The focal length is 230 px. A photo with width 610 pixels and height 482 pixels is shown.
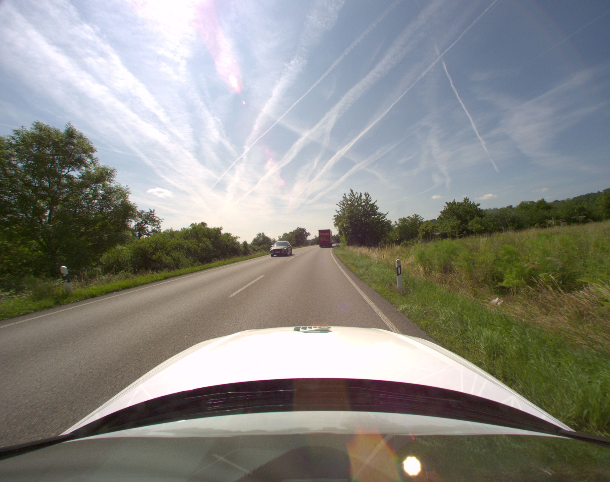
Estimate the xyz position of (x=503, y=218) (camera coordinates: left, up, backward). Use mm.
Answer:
(-42485, 4673, -50044)

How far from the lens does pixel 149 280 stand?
9.42m

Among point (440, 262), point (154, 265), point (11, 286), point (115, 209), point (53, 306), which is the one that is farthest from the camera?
point (154, 265)

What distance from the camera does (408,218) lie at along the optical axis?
2186 inches

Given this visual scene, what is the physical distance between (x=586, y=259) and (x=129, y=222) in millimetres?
23948

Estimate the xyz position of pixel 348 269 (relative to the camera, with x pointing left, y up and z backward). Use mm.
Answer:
(-2001, -1520, -11689)

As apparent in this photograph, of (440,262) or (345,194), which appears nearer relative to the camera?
(440,262)

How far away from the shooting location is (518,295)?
18.2 ft

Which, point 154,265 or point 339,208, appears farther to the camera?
point 339,208

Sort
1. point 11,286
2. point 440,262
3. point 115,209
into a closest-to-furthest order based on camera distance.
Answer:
point 440,262 → point 11,286 → point 115,209

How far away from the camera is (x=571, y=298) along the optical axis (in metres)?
4.49

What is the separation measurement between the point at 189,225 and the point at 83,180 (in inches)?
600

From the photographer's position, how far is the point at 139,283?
351 inches

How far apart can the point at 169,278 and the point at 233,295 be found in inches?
233

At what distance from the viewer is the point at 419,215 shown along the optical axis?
2187 inches

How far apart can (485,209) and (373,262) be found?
62671 millimetres

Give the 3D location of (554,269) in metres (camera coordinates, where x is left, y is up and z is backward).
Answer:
(-6.03, -0.73, -5.62)

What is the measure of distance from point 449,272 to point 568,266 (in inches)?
118

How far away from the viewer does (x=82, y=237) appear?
1685cm

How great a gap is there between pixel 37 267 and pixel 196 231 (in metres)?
13.1

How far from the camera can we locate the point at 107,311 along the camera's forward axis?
17.2 ft

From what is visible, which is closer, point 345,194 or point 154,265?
point 154,265

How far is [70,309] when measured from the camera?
5.62 meters
